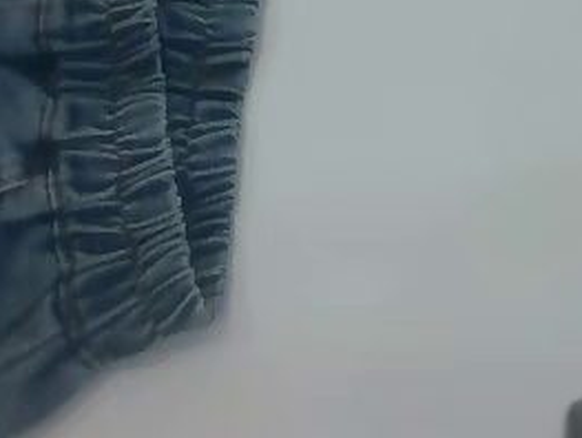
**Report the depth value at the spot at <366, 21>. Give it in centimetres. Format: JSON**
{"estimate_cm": 49.6}

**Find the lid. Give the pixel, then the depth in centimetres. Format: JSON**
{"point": null, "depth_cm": null}

